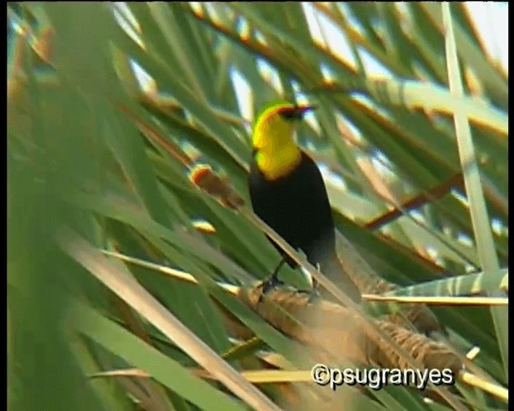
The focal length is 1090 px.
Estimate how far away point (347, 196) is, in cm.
93.3
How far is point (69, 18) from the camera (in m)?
0.490
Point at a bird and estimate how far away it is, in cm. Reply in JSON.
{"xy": [293, 193], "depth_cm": 96.7}
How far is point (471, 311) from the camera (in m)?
0.897
